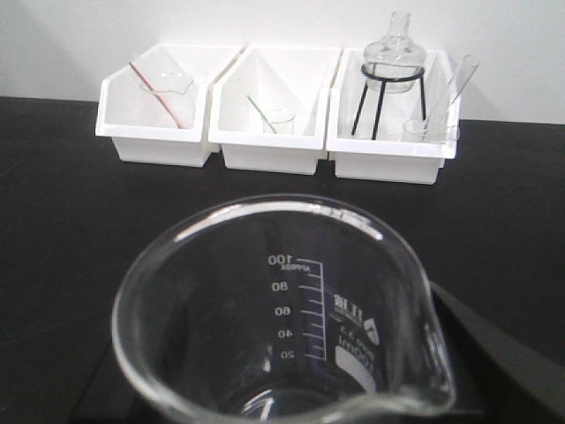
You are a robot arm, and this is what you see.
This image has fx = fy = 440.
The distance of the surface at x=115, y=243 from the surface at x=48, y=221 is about 11 centimetres.
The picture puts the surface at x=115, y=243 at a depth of 50 centimetres.
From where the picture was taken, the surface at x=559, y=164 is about 61 centimetres away.
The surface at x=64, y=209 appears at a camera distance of 55 centimetres.
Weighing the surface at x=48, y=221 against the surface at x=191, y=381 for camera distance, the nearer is the surface at x=191, y=381.
